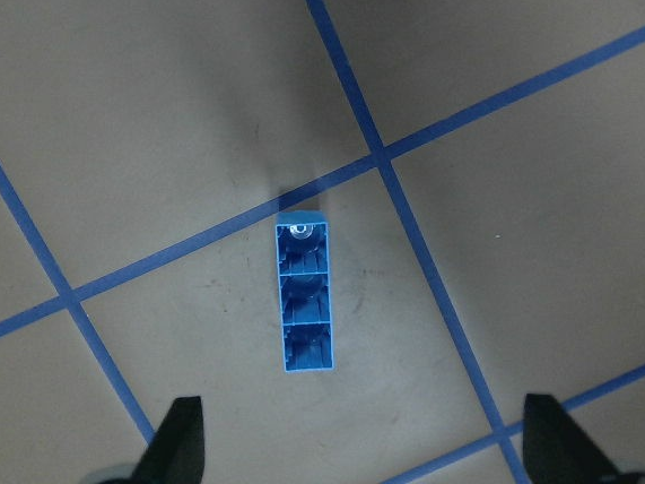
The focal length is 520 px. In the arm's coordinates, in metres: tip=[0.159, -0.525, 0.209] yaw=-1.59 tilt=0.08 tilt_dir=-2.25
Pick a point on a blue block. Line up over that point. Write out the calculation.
Blue block: pixel (303, 232)
Going straight down, the gripper lands at: (330, 263)
Gap right in the picture ≈ -0.016 m
Gap up in the picture ≈ 0.017 m
Picture right, in the arm's axes = (cos(yaw), sin(yaw)) = (cos(-1.59), sin(-1.59)) = (-0.019, -1.000)
Picture up, in the arm's axes = (-sin(yaw), cos(yaw)) = (1.000, -0.019)
Move = gap right * picture right + gap up * picture up = -0.016 * (-0.019, -1.000) + 0.017 * (1.000, -0.019) = (0.017, 0.016) m
Target = tip + move = (0.159, -0.525) + (0.017, 0.016) = (0.176, -0.509) m
Distance to move = sqrt(0.017^2 + 0.016^2) = 0.023 m
Lined up to begin with (within 0.02 m)? 0.023 >= 0.02, so no
